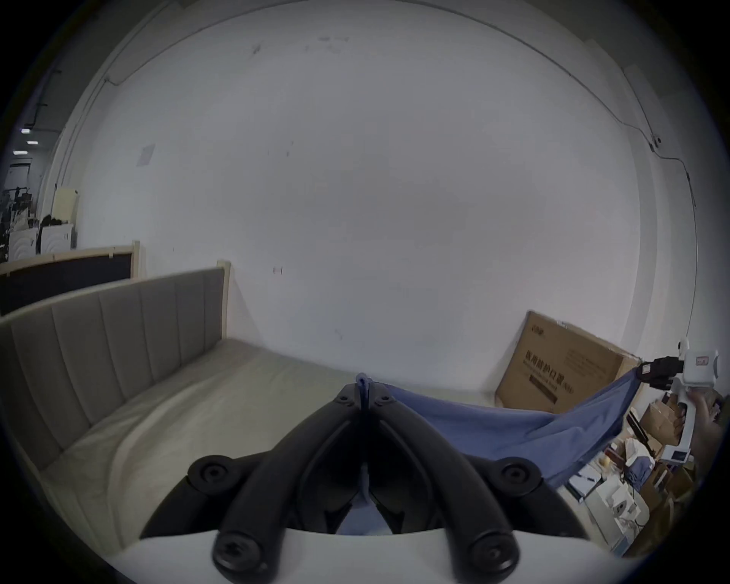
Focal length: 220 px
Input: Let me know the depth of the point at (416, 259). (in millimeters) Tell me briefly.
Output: I'd estimate 892 mm.
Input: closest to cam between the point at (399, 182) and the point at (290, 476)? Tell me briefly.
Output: It looks like the point at (290, 476) is nearer.
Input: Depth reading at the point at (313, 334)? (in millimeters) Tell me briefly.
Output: It's about 963 mm away.
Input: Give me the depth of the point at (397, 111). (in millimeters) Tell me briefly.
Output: Maybe 767 mm.
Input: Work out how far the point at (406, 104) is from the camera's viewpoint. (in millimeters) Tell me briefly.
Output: Around 757 mm.
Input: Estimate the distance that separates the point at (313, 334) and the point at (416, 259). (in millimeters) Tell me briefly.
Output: That's roughly 570 mm.
